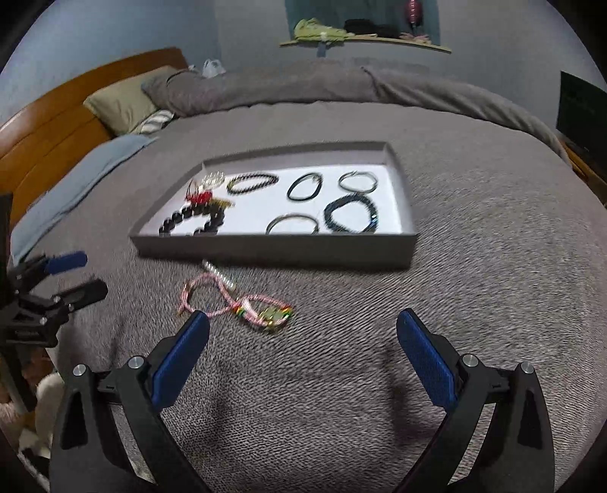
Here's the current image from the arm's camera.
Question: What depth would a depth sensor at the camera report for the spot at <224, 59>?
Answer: 1763 mm

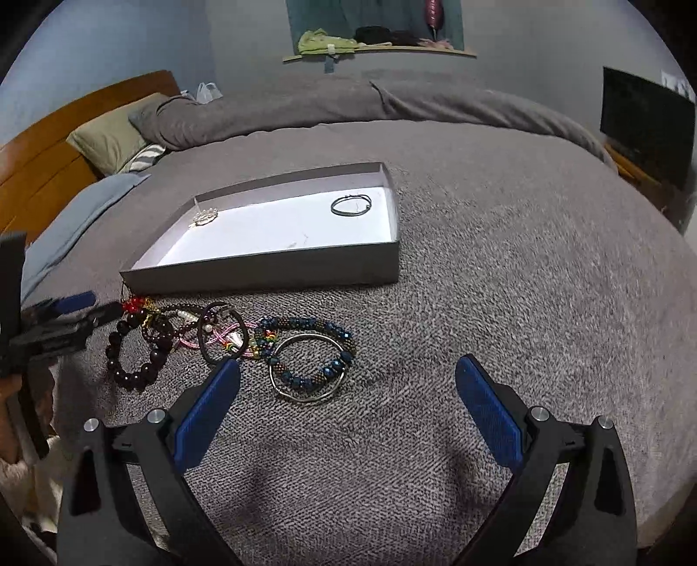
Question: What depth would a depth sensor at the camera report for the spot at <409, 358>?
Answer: 156 mm

